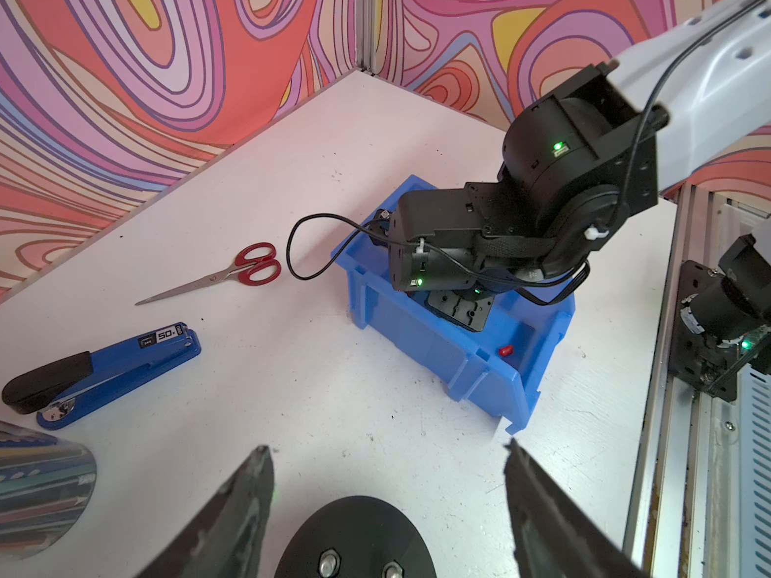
Compute the distance between the fingertips and the bin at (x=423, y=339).
=> 9.7 in
Q: how far are the fingertips from the blue stapler?
=> 14.3 in
